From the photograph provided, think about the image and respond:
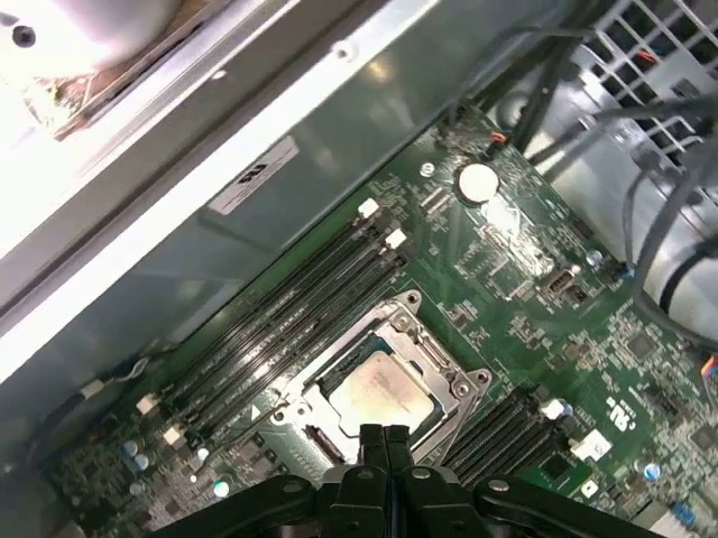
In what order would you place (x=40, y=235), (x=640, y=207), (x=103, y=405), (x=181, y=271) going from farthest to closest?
1. (x=640, y=207)
2. (x=103, y=405)
3. (x=181, y=271)
4. (x=40, y=235)

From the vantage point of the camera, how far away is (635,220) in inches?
9.87

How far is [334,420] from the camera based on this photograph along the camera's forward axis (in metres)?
0.226

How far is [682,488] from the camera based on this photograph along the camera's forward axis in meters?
0.232

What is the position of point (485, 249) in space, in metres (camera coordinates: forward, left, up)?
(0.237, -0.069, 0.013)

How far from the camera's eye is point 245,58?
8.9 centimetres

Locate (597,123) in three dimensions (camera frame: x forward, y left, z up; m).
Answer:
(0.253, -0.138, 0.086)

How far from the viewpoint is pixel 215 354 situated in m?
0.235

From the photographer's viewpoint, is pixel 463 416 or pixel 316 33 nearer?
pixel 316 33

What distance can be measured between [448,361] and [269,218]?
0.389ft

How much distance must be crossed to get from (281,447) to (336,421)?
0.034m

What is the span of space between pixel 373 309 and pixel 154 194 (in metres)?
0.158

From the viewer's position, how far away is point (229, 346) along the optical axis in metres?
0.235

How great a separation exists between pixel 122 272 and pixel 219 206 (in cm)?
4.4

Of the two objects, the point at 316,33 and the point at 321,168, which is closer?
the point at 316,33

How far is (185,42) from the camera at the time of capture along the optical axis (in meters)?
0.267

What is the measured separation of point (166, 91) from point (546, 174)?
0.230m

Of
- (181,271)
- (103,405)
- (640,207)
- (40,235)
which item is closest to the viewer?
(40,235)

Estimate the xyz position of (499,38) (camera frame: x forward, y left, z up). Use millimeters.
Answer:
(198, -64, 106)

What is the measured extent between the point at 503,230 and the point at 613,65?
0.102 m

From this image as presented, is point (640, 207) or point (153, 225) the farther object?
point (640, 207)

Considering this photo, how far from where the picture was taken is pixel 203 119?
8.8cm

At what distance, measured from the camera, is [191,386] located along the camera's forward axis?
232 mm
